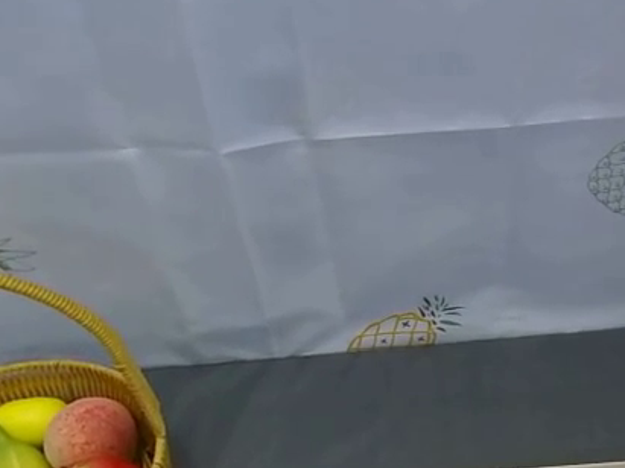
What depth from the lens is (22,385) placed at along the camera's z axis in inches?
25.97

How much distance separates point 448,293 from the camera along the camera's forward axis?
680mm

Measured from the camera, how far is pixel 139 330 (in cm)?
69.0

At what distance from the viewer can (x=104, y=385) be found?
2.099ft

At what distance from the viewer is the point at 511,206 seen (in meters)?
0.609

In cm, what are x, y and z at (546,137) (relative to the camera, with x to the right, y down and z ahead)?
(18.9, -8.6, 56.2)

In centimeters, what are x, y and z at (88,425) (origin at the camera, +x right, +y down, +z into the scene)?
(-18.0, 17.4, 57.8)

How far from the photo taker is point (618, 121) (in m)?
0.550

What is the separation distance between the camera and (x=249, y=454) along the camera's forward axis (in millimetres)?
615

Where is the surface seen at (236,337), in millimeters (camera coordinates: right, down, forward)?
(-75, 116, 711)

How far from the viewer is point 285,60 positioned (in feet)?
1.692

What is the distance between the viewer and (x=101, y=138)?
0.554 meters
